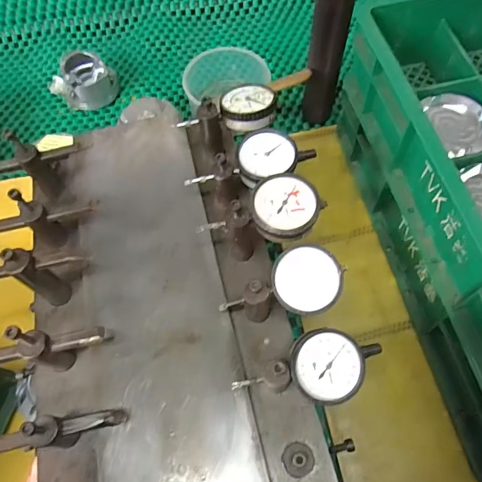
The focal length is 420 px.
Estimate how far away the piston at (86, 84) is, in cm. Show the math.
Edge pixels: (85, 51), (86, 110)
True size ≈ 9.8 cm
Size in the image = √((86 - 85)² + (110 - 51)²) = 59 px
Depth = focal length × true size / size in the image = 420 × 9.8 / 59 = 69.8 cm
